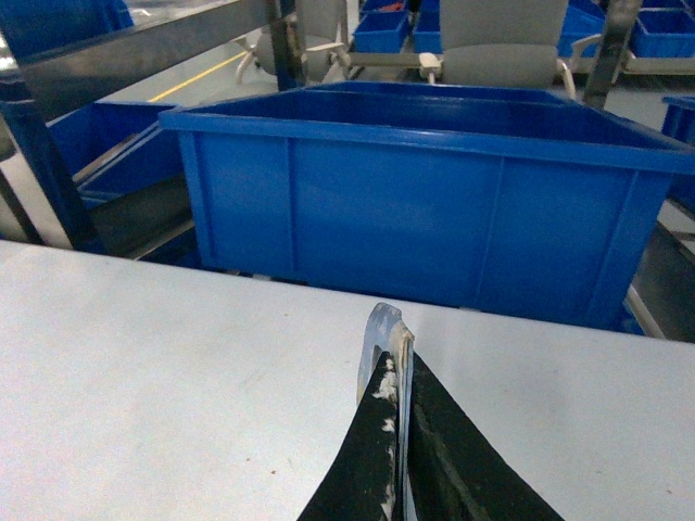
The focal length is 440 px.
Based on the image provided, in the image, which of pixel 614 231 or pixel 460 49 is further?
pixel 460 49

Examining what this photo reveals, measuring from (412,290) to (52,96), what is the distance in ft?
1.458

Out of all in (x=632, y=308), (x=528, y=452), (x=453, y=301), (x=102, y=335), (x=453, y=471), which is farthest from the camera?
(x=632, y=308)

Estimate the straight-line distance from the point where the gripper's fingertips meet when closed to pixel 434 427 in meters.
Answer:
0.027

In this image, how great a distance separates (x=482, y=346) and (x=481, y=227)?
0.366 ft

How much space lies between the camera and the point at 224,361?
32.9 centimetres

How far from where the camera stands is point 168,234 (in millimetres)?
624

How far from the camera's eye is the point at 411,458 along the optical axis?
3.33 inches

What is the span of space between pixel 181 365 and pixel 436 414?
11.58 inches

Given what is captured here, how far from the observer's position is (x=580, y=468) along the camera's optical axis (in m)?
0.256

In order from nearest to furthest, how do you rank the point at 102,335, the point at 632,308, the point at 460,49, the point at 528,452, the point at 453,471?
the point at 453,471 → the point at 528,452 → the point at 102,335 → the point at 632,308 → the point at 460,49

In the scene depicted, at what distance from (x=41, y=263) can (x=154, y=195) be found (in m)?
0.209

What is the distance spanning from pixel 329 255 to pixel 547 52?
1.403 m

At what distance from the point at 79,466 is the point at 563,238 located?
392 millimetres

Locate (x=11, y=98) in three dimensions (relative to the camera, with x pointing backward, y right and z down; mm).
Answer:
(-376, -301, -149)

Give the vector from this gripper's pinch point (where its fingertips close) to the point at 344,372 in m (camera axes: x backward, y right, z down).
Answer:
(-0.218, -0.019, 0.053)

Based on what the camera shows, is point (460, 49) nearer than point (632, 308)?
No

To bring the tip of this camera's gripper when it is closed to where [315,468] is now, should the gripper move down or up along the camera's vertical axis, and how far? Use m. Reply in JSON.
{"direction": "down", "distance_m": 0.097}

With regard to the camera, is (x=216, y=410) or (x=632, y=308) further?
(x=632, y=308)

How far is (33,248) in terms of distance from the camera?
0.451 meters

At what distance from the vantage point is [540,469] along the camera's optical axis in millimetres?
257

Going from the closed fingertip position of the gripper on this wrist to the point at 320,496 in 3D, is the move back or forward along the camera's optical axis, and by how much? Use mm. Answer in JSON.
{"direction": "back", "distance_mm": 39}

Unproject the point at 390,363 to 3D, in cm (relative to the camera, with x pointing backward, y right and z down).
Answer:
(-8.8, 0.6, 1.9)

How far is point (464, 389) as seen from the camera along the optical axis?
304mm

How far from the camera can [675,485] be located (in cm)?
24.6

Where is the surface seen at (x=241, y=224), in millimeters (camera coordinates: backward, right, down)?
(-452, -121, -47)

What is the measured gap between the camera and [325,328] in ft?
1.159
